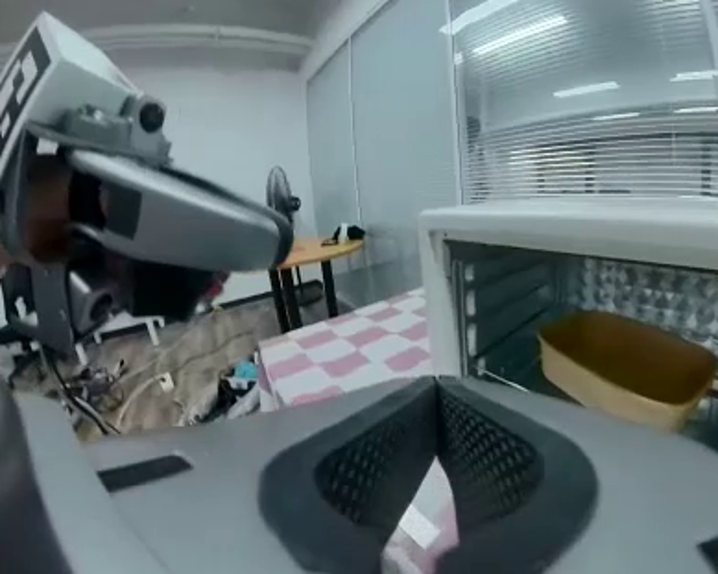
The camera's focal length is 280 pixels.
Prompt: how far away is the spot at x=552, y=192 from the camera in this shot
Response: ~0.83 meters.

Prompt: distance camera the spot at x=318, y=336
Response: ~0.65 meters.

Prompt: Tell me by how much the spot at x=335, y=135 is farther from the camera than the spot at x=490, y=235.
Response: ~2.17 meters.

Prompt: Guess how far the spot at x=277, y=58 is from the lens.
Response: ~2.69 meters.

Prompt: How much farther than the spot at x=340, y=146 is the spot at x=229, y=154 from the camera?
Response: ~0.47 meters.

